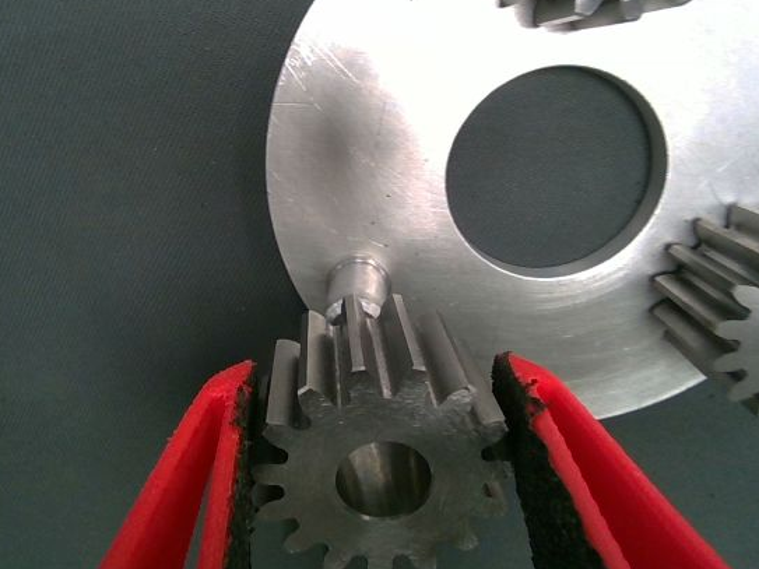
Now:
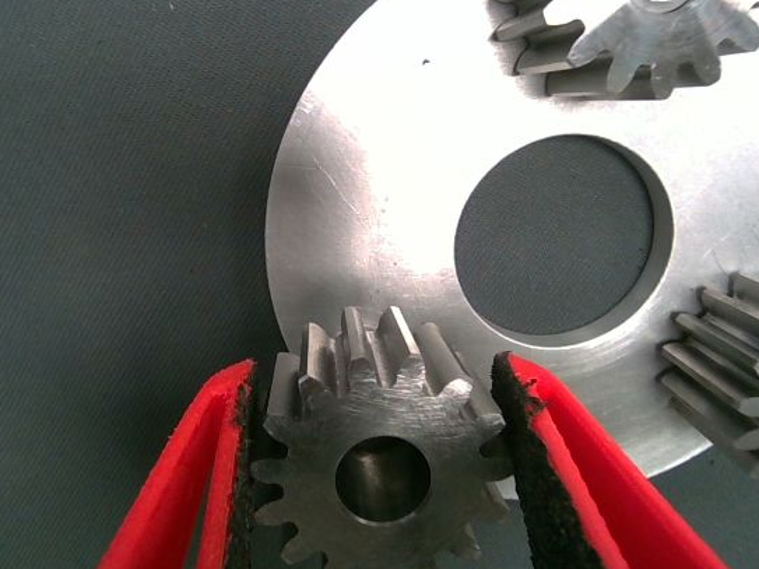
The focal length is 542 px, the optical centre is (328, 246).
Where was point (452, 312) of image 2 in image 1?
[445, 243]
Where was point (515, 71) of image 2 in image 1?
[502, 3]
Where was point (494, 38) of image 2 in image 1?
out of view
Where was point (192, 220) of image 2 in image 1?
[200, 157]
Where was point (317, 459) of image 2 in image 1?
moved
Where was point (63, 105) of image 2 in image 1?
[81, 52]
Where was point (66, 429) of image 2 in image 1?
[98, 350]
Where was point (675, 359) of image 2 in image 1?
[669, 292]
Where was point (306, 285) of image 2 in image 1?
[305, 217]
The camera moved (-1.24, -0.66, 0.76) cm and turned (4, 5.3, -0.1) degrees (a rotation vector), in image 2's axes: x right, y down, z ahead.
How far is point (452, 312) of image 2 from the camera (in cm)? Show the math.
In image 1: (445, 243)
Lens distortion: small
With the camera's turn undone = (445, 243) rotated by (-4, -5.3, 0.1) degrees = (394, 281)
Parallax in x = 394 - 452 = -58 px
Pixels from centre = 394 - 328 = 66 px
Depth = (focal length · move right - pixels from centre · move ahead) / parallax = (542 · (-1.24) - 66 · 0.76) / (-58) = (-672.08 - 50.16) / (-58) = -722.24 / (-58) = 12.5 cm
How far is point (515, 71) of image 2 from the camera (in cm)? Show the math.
In image 1: (502, 3)
Lens distortion: small
With the camera's turn undone = (502, 3) rotated by (-4, -5.3, 0.1) degrees = (445, 53)
Parallax in x = 445 - 515 = -70 px
Pixels from centre = 445 - 328 = 117 px
Depth = (focal length · move right - pixels from centre · move ahead) / parallax = (542 · (-1.24) - 117 · 0.76) / (-70) = (-672.08 - 88.92) / (-70) = -761 / (-70) = 10.9 cm
